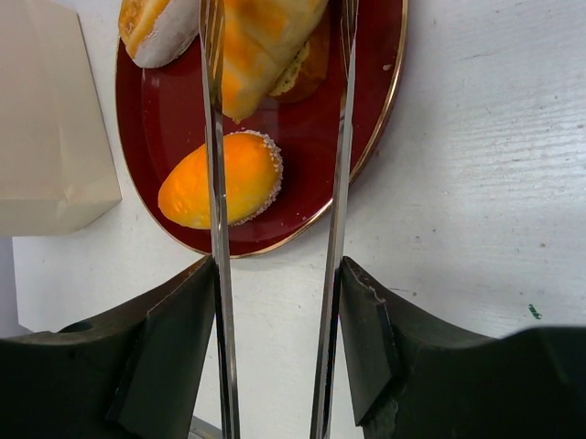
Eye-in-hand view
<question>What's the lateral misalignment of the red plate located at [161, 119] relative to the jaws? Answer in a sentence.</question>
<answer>The left/right displacement of the red plate located at [161, 119] relative to the tool tip is 12.8 cm left.</answer>
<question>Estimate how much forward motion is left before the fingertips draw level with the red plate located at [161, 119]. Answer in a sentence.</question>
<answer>The axial distance from the jaws to the red plate located at [161, 119] is 22.7 cm.</answer>
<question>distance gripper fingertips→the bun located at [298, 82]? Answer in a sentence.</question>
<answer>Measured at the fingertips, my distance to the bun located at [298, 82] is 13.6 cm.</answer>
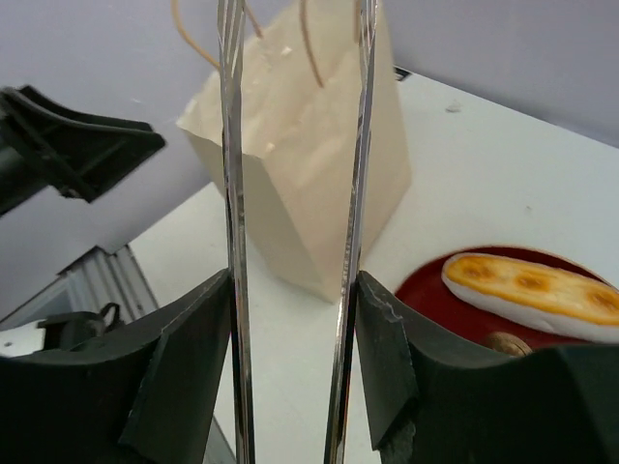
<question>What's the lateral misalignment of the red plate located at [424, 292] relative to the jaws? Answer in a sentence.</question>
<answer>The left/right displacement of the red plate located at [424, 292] relative to the tool tip is 16.2 cm right.</answer>
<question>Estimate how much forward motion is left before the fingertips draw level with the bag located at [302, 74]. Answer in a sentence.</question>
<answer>The axial distance from the jaws to the bag located at [302, 74] is 38.1 cm.</answer>
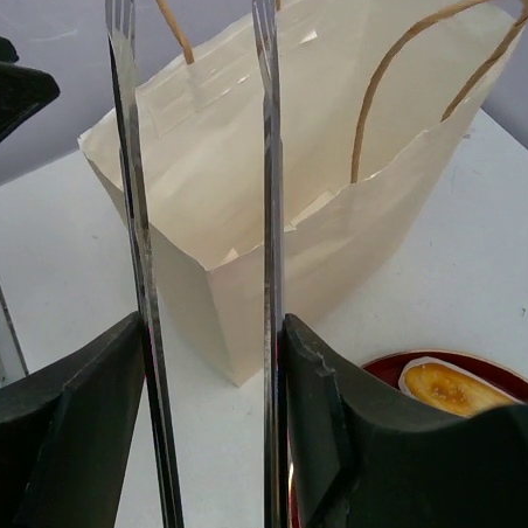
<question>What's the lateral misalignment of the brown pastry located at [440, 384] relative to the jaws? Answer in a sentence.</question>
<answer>The left/right displacement of the brown pastry located at [440, 384] relative to the tool tip is 21.0 cm right.</answer>
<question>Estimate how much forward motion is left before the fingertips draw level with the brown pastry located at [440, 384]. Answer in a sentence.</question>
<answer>The axial distance from the jaws to the brown pastry located at [440, 384] is 11.6 cm.</answer>
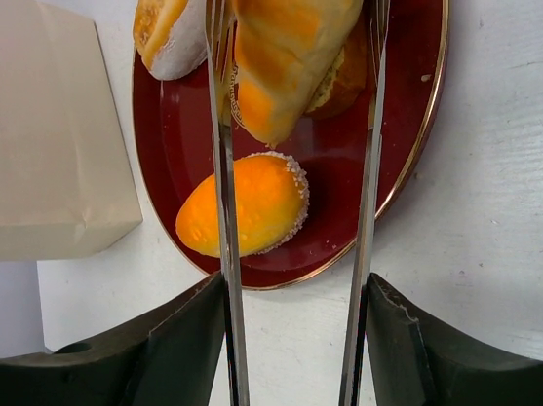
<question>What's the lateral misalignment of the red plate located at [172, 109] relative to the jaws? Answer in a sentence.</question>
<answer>The left/right displacement of the red plate located at [172, 109] relative to the tool tip is 12.8 cm left.</answer>
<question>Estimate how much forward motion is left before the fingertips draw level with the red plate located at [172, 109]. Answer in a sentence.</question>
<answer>The axial distance from the jaws to the red plate located at [172, 109] is 24.0 cm.</answer>
